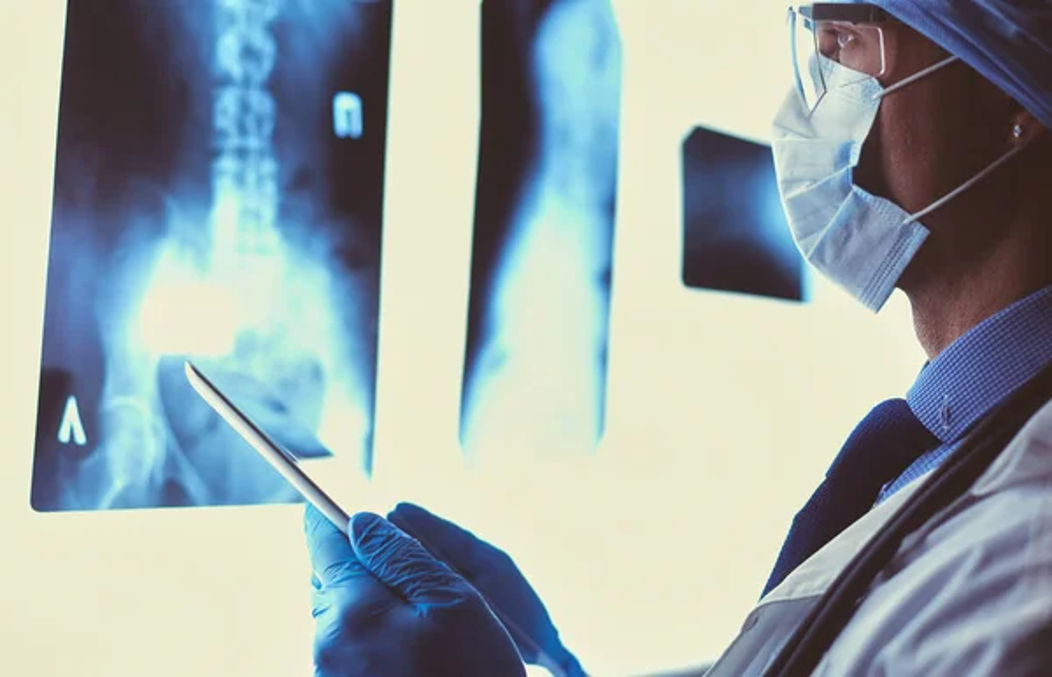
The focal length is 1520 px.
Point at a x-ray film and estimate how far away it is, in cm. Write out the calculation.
Position in the image: (735, 220)
Endpoints: (705, 128), (761, 295)
Size in pixels = sqrt((761 - 705)**2 + (295 - 128)**2) = 176 px
Actual size ~ 13.2 cm
Distance = focal length * actual size / size in pixels = 1520 * 13.2 / 176 = 114.0 cm
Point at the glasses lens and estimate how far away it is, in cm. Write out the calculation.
Position in the image: (833, 53)
Endpoints: (793, 60), (882, 48)
Size in pixels = sqrt((882 - 793)**2 + (60 - 48)**2) = 90 px
Actual size ~ 5.3 cm
Distance = focal length * actual size / size in pixels = 1520 * 5.3 / 90 = 89.5 cm
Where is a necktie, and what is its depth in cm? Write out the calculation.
Position in the image: (854, 481)
Endpoints: (763, 593), (912, 413)
Size in pixels = sqrt((912 - 763)**2 + (593 - 413)**2) = 234 px
Actual size ~ 13.5 cm
Distance = focal length * actual size / size in pixels = 1520 * 13.5 / 234 = 87.7 cm
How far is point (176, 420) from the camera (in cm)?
85.9
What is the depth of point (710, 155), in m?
1.118
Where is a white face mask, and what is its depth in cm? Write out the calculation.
Position in the image: (833, 195)
Endpoints: (819, 57), (875, 311)
Size in pixels = sqrt((875 - 819)**2 + (311 - 57)**2) = 260 px
Actual size ~ 15.2 cm
Distance = focal length * actual size / size in pixels = 1520 * 15.2 / 260 = 88.9 cm
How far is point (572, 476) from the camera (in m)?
1.029
